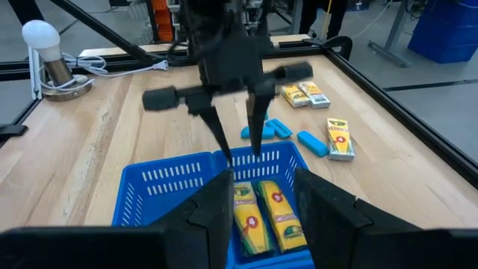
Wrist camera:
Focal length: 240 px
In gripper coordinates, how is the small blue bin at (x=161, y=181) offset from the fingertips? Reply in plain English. Should be 11.7 cm left, 11.8 cm down and 18.8 cm forward.
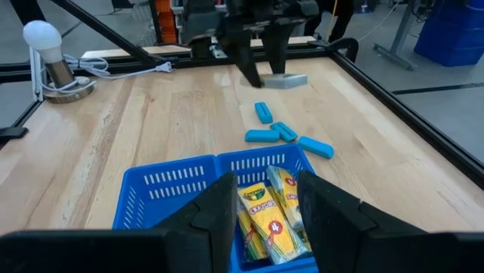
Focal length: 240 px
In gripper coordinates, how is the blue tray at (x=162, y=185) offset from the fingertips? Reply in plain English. Should be 11.7 cm left, 11.6 cm down and 18.4 cm forward.
